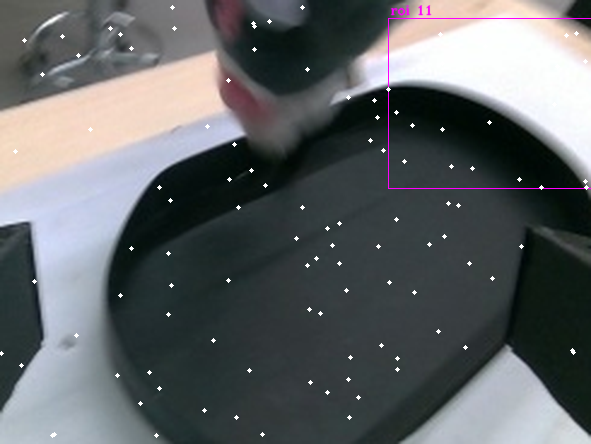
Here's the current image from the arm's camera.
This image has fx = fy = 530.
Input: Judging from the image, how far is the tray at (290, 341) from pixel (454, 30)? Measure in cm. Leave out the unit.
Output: 39.4
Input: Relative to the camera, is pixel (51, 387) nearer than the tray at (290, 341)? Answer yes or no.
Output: Yes
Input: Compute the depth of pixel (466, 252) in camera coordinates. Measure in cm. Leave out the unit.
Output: 30.2
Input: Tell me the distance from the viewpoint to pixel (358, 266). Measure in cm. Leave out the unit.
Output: 27.4
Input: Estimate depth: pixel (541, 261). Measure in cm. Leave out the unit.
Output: 9.5
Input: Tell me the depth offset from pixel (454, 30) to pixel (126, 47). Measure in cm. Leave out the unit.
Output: 77.0
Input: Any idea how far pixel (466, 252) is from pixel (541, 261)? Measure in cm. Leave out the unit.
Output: 21.3
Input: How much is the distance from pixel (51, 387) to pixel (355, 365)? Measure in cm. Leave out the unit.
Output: 12.7
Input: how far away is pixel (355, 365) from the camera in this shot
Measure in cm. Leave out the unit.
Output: 23.4
